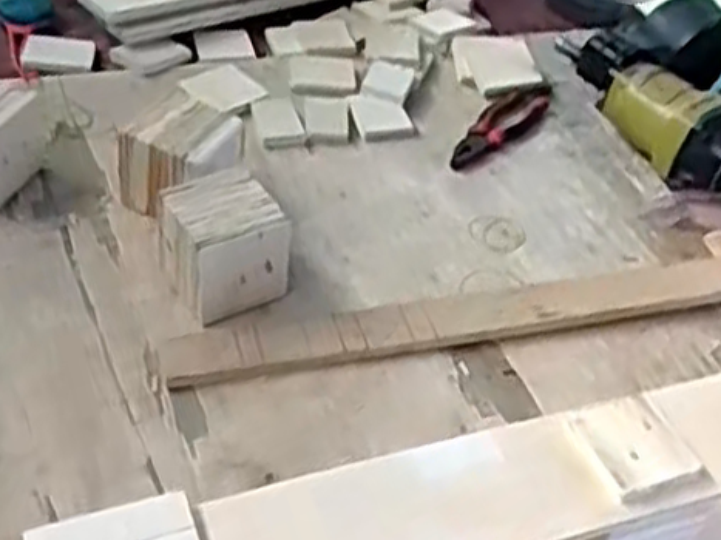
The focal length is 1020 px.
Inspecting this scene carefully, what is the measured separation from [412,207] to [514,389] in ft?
0.772

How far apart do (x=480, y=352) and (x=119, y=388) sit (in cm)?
32.3

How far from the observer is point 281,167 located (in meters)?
1.119

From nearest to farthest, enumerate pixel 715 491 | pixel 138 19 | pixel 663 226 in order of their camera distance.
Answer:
1. pixel 715 491
2. pixel 663 226
3. pixel 138 19

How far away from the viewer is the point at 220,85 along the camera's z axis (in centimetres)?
119.0

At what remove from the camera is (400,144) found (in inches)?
44.98

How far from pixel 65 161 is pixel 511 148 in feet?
1.617

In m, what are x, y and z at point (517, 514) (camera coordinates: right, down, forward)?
(0.096, 0.150, 0.629)

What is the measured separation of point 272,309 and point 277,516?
352mm

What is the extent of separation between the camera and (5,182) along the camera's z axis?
3.277 feet

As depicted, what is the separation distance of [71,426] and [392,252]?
36.6 centimetres

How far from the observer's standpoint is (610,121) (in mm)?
1185

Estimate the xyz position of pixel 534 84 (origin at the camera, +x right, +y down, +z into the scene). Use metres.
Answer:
(0.203, -0.217, 1.203)

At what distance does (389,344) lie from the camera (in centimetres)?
92.1

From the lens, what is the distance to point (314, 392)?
888 mm

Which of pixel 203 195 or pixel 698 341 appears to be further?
pixel 698 341

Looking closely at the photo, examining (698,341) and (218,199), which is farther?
(698,341)

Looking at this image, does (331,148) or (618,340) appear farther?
(331,148)

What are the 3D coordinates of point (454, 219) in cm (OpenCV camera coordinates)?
(9.7, -5.2, 106.2)

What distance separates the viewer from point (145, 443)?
0.820 meters

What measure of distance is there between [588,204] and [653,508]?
508mm

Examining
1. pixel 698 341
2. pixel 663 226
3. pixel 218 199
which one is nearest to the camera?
pixel 218 199

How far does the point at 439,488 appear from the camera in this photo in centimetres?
64.0
